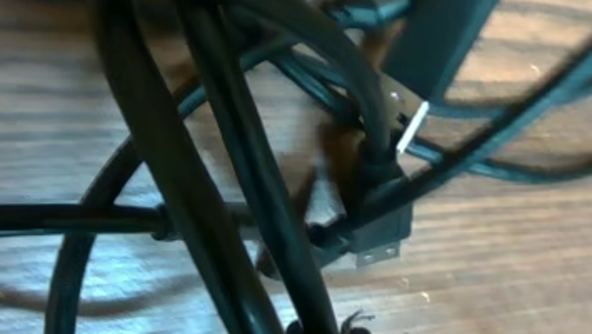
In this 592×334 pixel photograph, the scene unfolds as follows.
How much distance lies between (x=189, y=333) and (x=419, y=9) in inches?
3.95

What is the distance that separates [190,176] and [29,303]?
0.085 m

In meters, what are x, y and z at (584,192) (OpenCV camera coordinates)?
(0.087, 0.008, 0.157)

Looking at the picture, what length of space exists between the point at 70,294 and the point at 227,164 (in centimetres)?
4.7

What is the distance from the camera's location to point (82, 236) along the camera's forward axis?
0.125 meters

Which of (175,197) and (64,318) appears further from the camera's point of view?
(64,318)

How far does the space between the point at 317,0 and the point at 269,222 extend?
0.054m

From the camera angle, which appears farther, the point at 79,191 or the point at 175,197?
the point at 79,191

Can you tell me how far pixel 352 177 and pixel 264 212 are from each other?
5.5cm

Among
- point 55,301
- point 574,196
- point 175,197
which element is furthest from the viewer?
point 574,196

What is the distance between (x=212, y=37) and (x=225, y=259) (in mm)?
36

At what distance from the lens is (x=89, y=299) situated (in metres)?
0.136

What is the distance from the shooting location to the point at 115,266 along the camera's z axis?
133 millimetres

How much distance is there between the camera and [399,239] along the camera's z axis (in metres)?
0.143

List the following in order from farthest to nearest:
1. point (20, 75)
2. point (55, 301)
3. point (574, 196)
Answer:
point (574, 196)
point (55, 301)
point (20, 75)

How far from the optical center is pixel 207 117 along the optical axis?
12.0 cm

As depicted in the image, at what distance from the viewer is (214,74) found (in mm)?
85

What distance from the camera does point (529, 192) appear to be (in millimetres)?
152

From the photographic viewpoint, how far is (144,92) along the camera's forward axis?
75mm

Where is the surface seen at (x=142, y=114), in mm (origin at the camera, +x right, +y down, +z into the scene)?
(-20, -7, 73)

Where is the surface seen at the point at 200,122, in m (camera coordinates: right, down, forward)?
(-0.021, -0.010, 0.121)

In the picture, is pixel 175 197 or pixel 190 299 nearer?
pixel 175 197

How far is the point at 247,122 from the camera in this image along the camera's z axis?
84 mm
